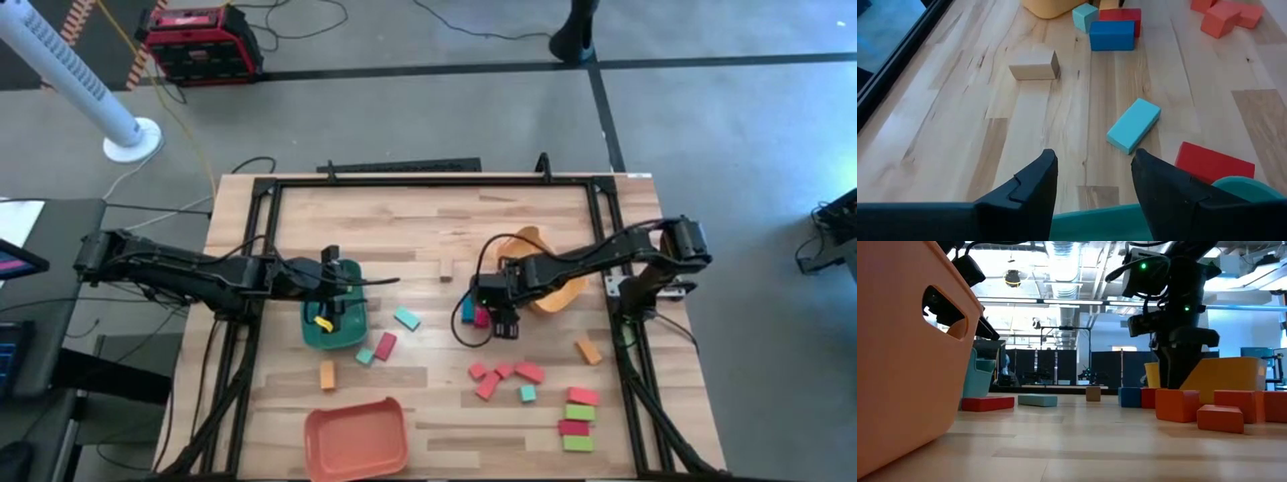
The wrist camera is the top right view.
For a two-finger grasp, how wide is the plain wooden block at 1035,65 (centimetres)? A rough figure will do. 4 centimetres
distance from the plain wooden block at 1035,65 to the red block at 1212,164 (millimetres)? 225 millimetres
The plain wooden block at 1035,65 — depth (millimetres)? 284 millimetres
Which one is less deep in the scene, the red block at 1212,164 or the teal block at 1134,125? the red block
